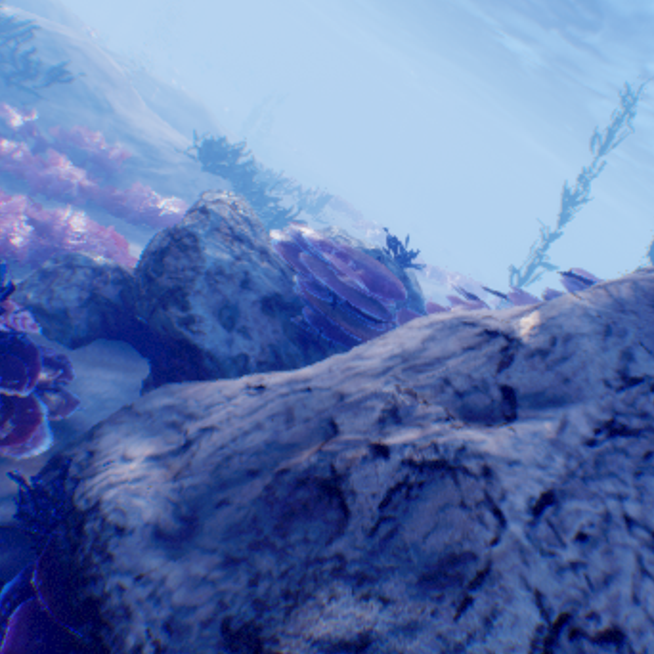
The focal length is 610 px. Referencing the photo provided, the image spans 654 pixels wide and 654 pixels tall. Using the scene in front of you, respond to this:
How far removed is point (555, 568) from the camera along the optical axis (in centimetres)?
297

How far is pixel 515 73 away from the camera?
3290 cm

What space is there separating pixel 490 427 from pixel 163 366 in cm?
324

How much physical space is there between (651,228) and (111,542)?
64.0m

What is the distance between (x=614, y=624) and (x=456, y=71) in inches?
1855

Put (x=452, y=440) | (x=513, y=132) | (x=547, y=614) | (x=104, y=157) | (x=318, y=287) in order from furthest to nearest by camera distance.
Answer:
(x=513, y=132) > (x=104, y=157) > (x=318, y=287) > (x=452, y=440) > (x=547, y=614)

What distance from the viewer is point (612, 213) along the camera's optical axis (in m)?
64.7

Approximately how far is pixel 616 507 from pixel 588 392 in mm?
667

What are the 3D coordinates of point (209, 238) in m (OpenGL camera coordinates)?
(-1.02, 0.83, -5.54)

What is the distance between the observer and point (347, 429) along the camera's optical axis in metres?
3.86

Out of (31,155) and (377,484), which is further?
(31,155)

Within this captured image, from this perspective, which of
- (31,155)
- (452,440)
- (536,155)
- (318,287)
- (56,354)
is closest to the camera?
(452,440)

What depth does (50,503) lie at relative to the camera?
4.34m

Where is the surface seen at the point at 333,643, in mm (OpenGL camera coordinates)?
(58, -1392, -3007)

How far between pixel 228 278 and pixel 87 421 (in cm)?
157

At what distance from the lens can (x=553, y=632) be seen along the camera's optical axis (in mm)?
2857

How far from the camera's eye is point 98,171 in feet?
40.3

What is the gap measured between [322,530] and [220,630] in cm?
67

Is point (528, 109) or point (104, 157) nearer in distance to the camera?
point (104, 157)

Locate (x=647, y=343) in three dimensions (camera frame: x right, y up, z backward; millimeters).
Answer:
(2005, -93, -3663)

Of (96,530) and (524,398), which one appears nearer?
(524,398)

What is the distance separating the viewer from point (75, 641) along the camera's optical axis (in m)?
3.73

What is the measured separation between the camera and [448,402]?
384cm
